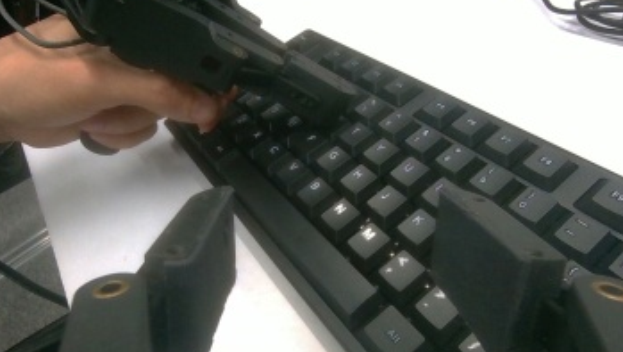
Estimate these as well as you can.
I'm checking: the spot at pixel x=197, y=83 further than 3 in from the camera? Yes.
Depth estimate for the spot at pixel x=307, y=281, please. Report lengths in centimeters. About 15.7 cm.
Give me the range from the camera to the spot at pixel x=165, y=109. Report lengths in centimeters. About 19.1 cm.
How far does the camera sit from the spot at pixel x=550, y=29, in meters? About 0.258 m.
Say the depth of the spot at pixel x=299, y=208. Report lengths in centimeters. About 18.5 cm.
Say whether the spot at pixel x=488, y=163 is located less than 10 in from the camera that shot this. Yes.
